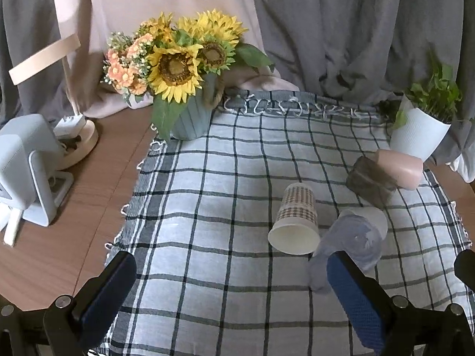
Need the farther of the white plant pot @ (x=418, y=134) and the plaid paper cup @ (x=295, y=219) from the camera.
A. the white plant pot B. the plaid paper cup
A.
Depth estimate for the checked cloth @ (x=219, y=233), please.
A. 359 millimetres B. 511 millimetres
A.
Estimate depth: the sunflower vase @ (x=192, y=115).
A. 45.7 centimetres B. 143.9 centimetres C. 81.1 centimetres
A.
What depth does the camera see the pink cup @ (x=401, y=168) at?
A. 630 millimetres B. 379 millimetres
B.
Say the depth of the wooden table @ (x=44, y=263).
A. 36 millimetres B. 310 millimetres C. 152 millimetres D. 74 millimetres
B.
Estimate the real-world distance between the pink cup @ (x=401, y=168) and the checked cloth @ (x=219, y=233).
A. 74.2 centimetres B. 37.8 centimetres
B.
